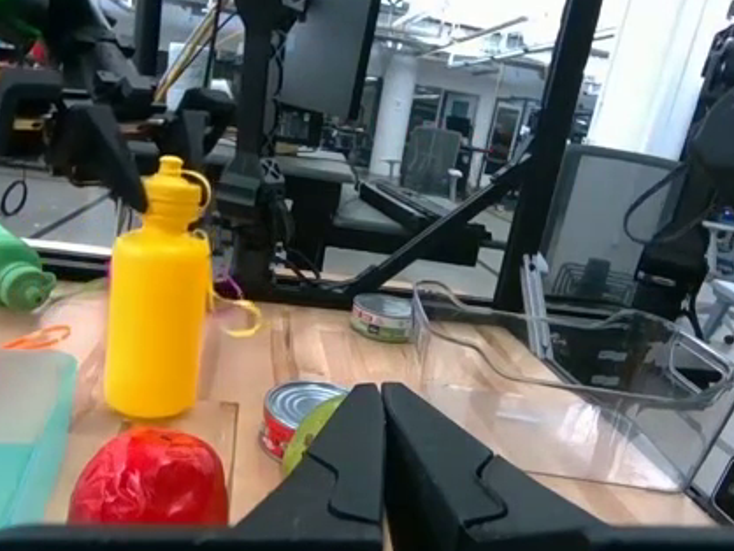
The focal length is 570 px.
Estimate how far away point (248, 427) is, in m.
0.458
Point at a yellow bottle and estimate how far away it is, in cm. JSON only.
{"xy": [158, 309], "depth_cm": 40.9}
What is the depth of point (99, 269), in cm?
74.2
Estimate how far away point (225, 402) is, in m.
0.489
